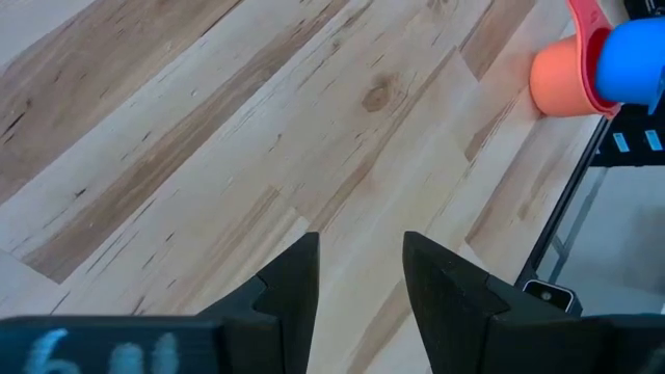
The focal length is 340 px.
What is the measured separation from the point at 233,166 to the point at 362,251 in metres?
0.116

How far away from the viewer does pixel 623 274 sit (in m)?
2.362

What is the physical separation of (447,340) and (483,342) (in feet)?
0.053

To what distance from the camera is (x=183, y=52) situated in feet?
0.642

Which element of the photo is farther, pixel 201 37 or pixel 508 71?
pixel 508 71

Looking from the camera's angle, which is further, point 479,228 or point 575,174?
point 575,174

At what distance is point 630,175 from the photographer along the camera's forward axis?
238.1 cm

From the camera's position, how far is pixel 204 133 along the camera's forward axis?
0.666 feet

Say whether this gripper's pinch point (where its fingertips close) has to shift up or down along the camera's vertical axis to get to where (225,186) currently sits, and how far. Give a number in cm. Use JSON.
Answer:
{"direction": "up", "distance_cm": 2.1}

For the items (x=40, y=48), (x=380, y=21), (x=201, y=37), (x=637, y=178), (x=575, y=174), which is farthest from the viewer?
(x=637, y=178)

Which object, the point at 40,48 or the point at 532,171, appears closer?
the point at 40,48

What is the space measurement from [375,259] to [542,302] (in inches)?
8.11

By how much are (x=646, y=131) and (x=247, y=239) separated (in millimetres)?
680

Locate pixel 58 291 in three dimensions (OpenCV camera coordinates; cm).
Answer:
(-14.2, 5.2, 17.1)

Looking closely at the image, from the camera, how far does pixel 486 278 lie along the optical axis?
0.073 m

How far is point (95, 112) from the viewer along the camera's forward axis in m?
0.176

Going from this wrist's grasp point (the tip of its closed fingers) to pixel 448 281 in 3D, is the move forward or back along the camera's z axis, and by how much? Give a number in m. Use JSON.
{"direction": "back", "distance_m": 0.036}

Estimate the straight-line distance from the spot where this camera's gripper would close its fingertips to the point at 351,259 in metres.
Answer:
0.151

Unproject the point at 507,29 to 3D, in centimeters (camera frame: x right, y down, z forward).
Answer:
(17.6, -16.4, 34.0)

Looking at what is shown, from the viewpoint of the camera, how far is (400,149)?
0.906 ft

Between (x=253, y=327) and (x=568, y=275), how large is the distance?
247.2 centimetres

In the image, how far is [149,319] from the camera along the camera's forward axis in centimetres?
3.5

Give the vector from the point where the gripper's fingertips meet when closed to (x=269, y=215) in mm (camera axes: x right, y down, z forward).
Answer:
(-53, -2, 115)

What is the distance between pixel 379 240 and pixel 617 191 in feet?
9.123

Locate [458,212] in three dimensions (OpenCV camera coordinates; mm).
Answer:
(115, 21, 311)

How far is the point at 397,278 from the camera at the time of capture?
0.278 metres

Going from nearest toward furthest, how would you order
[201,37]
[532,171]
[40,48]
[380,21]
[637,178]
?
[40,48], [201,37], [380,21], [532,171], [637,178]
